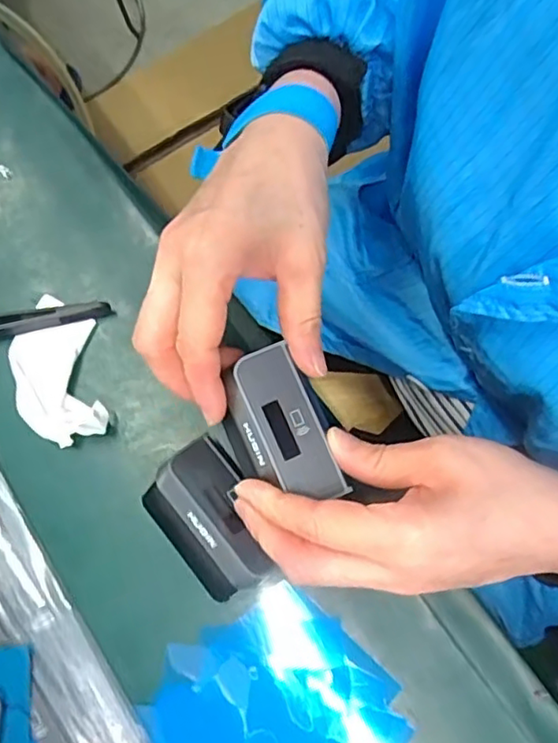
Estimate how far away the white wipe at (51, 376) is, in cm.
33.0
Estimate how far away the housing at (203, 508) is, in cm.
30.6
